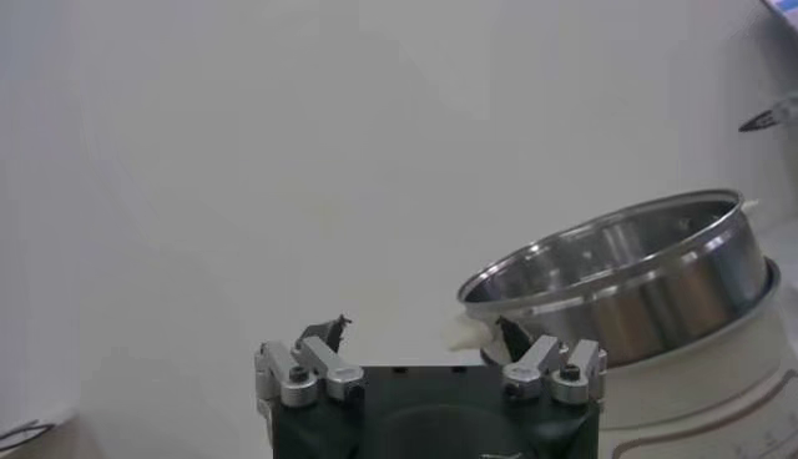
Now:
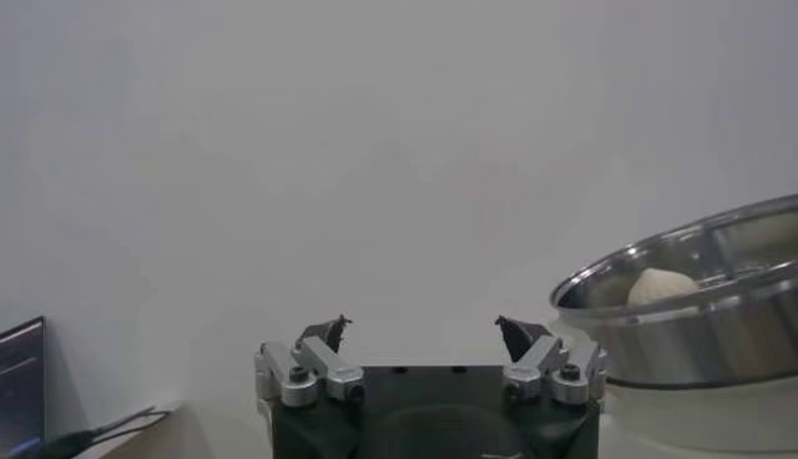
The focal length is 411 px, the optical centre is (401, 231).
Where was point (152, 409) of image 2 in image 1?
[34, 423]
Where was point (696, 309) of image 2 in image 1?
[581, 299]
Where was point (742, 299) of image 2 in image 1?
[617, 289]
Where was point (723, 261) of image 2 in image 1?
[610, 257]
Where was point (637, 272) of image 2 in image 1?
[538, 268]
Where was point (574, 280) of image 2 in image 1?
[482, 275]
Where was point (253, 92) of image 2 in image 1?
[161, 78]
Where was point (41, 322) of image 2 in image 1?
out of view
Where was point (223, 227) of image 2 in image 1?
[125, 222]
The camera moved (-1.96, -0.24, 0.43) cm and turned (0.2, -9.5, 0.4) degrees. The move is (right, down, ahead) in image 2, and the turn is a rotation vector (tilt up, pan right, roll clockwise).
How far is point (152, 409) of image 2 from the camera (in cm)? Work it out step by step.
In image 1: (34, 423)
Lens distortion: small
With the camera's turn undone = (34, 423) rotated by (-0.2, 9.5, -0.4) degrees = (142, 404)
Disparity in x = 142 − 152 = -10 px
Pixels from centre = 142 − 401 = -259 px
Depth = (focal length × move right − pixels from centre × move ahead) ÷ disparity = (411 × (-1.96) − (-259) × 0.43) ÷ (-10) = (-805.56 − (-111.37)) ÷ (-10) = -694.19 ÷ (-10) = 69.4 cm
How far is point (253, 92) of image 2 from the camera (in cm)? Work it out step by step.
In image 1: (161, 78)
Lens distortion: small
With the camera's turn undone = (161, 78) rotated by (-0.2, 9.5, -0.4) degrees = (244, 93)
Disparity in x = 244 − 253 = -9 px, too small to triangulate
Depth by eye ≈ 68.4 cm
